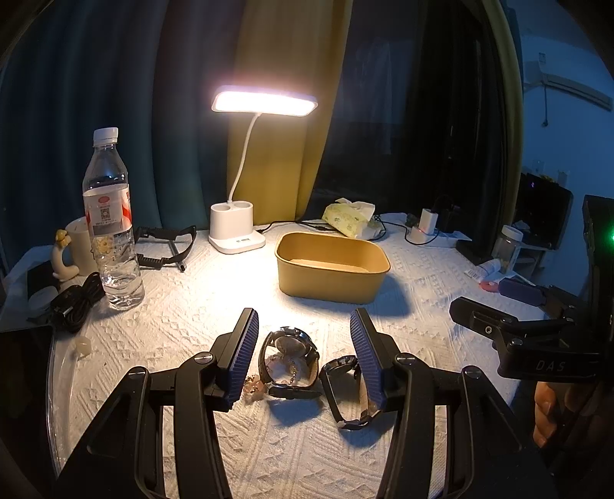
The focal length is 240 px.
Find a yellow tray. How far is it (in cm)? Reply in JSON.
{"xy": [322, 257], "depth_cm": 41.5}
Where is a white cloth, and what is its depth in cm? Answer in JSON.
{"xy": [280, 447], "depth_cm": 13.7}
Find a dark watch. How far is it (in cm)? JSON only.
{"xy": [292, 342], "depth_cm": 21.1}
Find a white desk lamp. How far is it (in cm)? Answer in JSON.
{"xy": [233, 234], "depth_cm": 45.6}
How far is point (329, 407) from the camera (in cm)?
17.9
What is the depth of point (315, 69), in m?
0.397
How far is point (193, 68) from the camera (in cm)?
32.3
